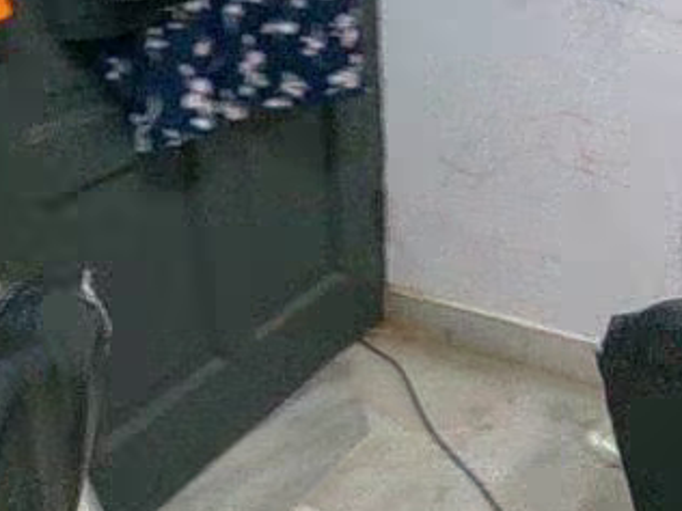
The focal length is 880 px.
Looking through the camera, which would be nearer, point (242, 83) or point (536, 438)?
point (242, 83)

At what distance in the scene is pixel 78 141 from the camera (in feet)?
3.129

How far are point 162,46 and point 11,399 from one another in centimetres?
93.1

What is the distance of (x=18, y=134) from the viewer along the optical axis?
893 mm

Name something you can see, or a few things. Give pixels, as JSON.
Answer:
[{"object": "dark door", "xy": [223, 210]}]

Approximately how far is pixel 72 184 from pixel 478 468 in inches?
26.14

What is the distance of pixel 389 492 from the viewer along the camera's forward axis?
3.872ft

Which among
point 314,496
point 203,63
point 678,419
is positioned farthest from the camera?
point 314,496

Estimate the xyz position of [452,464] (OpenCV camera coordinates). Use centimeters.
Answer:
(15.3, 29.2, 122.7)

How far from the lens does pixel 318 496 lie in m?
1.177

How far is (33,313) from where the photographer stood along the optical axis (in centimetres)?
8.2

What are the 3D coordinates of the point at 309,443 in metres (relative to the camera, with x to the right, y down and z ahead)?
(-0.047, 0.273, 1.265)

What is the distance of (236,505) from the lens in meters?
1.161

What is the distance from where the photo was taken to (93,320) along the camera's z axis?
0.094 m

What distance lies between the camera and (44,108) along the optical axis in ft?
2.982

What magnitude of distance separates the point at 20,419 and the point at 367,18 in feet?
4.282

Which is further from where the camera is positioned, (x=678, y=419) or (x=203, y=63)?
(x=203, y=63)

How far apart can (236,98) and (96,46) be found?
0.612 feet
